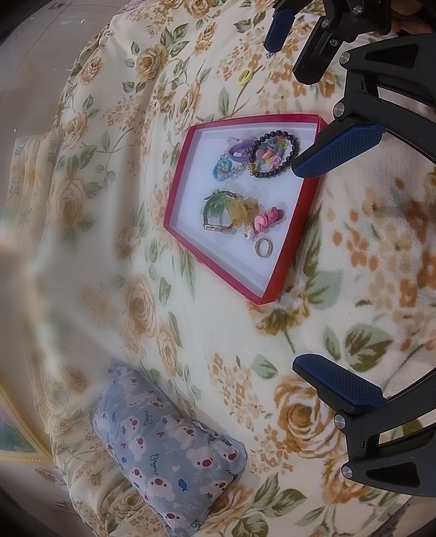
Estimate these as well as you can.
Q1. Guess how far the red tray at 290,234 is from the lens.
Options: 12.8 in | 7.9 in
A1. 7.9 in

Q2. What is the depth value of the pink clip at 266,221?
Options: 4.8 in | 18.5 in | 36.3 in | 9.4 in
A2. 9.4 in

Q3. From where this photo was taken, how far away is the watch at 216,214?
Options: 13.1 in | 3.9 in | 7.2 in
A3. 13.1 in

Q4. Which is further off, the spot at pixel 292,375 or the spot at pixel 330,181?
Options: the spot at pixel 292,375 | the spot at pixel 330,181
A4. the spot at pixel 292,375

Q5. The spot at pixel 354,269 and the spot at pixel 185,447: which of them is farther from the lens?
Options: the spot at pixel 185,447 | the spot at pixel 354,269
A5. the spot at pixel 185,447

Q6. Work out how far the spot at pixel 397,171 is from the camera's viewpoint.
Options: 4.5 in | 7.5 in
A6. 4.5 in

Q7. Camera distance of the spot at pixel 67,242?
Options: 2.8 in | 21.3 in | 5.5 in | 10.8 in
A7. 21.3 in

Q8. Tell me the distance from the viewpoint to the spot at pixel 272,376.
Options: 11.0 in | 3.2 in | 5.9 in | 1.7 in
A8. 11.0 in

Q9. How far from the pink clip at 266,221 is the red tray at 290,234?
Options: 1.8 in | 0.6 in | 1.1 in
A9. 1.8 in

